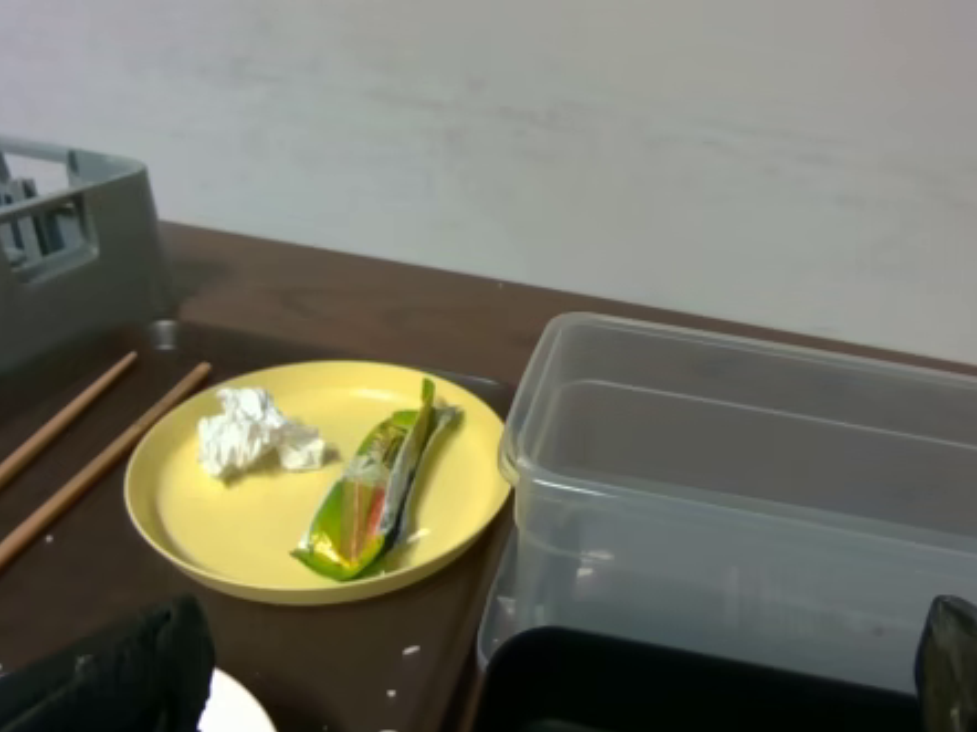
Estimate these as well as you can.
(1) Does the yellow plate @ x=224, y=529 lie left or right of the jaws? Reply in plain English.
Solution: The lateral correction needed for the yellow plate @ x=224, y=529 is to the left.
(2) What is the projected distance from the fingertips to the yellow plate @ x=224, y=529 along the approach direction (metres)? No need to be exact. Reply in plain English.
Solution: Measured along the approach axis, the fingertips are short of the yellow plate @ x=224, y=529 by 0.20 metres.
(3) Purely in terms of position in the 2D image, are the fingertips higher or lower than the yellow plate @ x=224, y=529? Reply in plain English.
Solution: In the 2D image, the fingertips appear lower than the yellow plate @ x=224, y=529.
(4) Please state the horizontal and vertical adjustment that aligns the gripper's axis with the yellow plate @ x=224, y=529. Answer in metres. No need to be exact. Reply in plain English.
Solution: The alignment correction needed for the yellow plate @ x=224, y=529 in the gripper's own frame is 0.15 metres to the left and 0.12 metres down.
